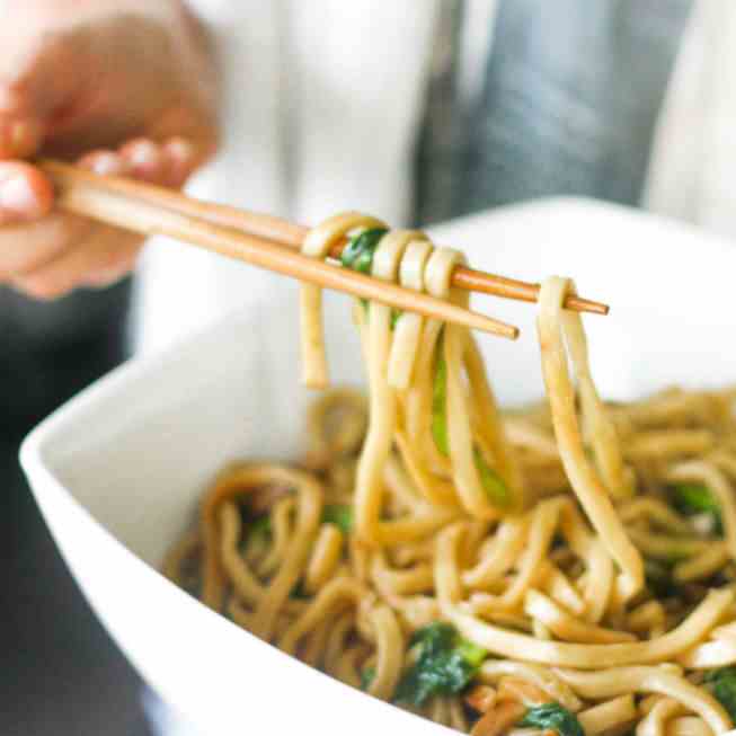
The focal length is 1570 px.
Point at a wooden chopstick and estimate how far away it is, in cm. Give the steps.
Position in the image: (299, 233)
Edges: (42, 166), (605, 310)
Apparent size = √((605 − 42)² + (310 − 166)²) = 581 px
Real size ≈ 17.0 cm
Distance from the camera = focal length × real size / apparent size = 1570 × 17.0 / 581 = 45.9 cm
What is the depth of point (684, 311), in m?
0.580
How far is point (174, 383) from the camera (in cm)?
53.1
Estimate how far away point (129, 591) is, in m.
0.436
